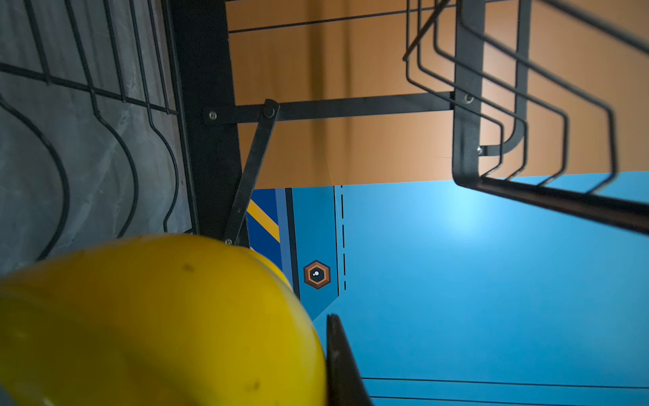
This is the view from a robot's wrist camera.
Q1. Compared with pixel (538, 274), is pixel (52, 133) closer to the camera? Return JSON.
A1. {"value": true}

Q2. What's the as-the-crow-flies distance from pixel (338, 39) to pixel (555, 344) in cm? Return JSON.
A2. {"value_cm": 53.2}

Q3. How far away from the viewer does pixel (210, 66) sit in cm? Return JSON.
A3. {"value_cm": 17.4}

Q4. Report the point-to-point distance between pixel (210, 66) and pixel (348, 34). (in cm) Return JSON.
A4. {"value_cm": 20.1}

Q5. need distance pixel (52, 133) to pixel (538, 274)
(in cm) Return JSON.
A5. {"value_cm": 52.5}

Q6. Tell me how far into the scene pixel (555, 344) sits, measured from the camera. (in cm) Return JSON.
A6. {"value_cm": 35.1}

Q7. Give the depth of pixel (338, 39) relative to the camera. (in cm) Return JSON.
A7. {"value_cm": 29.7}

